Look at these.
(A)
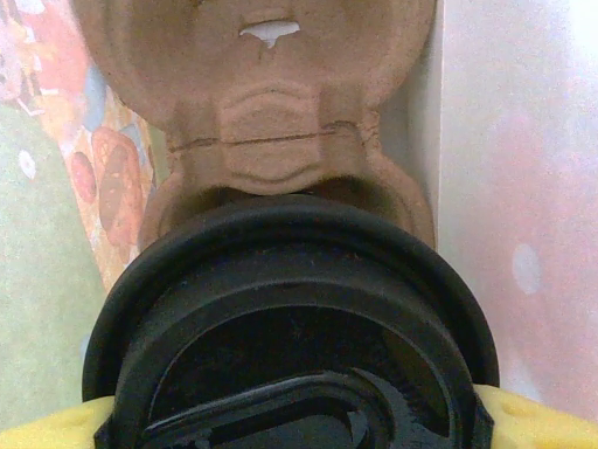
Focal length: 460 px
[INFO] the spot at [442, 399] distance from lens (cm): 8.0
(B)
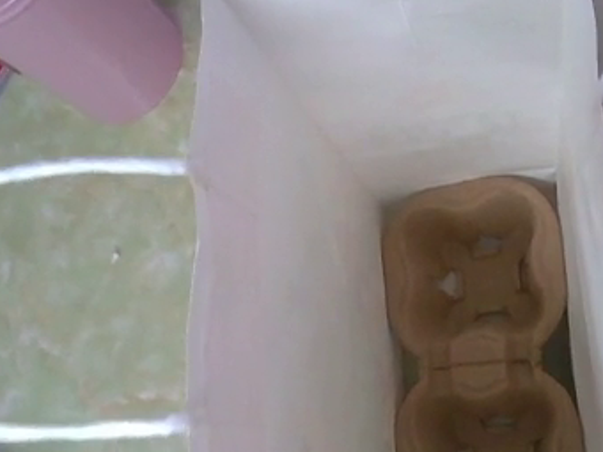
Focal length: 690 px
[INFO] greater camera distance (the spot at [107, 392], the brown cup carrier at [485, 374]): spot at [107, 392]
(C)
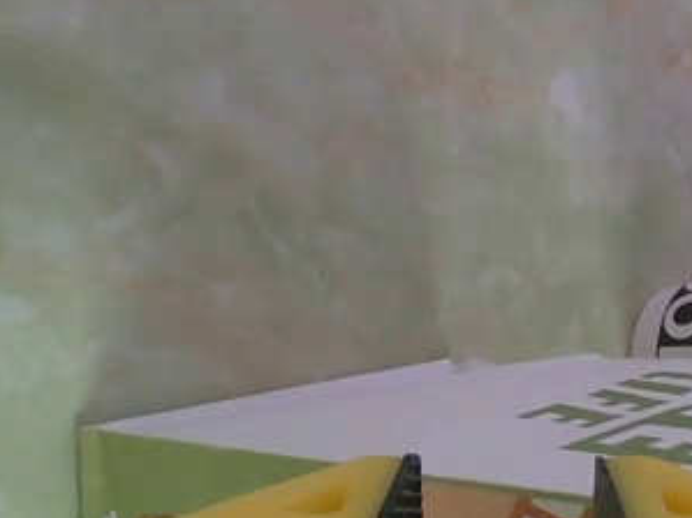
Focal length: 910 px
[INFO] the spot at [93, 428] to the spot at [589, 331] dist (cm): 17.1
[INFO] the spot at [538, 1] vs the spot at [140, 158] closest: spot at [140, 158]
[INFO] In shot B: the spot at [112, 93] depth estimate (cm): 53.8
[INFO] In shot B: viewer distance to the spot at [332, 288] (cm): 31.6
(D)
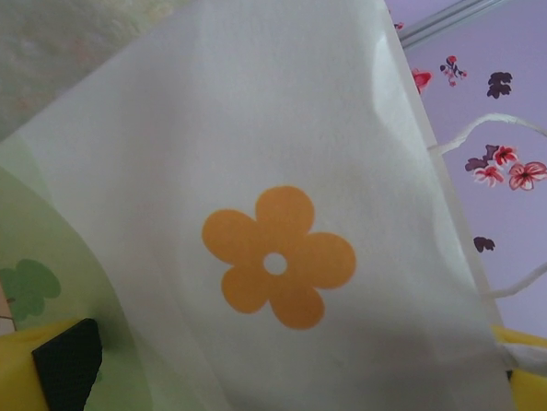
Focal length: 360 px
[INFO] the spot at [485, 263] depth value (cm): 74.7
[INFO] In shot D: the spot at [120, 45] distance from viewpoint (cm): 38.9
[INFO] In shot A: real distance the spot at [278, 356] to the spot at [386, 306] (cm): 2.0
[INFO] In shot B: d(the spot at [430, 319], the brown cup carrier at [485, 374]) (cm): 5.1
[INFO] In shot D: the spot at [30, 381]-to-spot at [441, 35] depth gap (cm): 75.5
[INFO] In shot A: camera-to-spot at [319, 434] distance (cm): 8.2
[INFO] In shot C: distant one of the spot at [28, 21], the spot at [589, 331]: spot at [589, 331]
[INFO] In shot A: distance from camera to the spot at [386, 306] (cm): 7.4
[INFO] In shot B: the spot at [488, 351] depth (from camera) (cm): 36.9
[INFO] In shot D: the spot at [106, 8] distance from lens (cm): 38.7
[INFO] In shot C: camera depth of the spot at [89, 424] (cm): 20.8
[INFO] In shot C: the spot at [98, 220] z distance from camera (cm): 21.2
